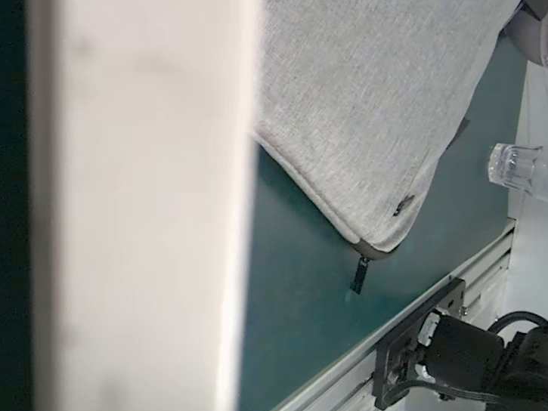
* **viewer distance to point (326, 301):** 0.447 m
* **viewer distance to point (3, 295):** 0.195 m
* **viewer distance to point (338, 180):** 0.345 m
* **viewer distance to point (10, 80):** 0.172 m
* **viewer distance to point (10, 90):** 0.173 m
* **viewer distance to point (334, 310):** 0.462 m
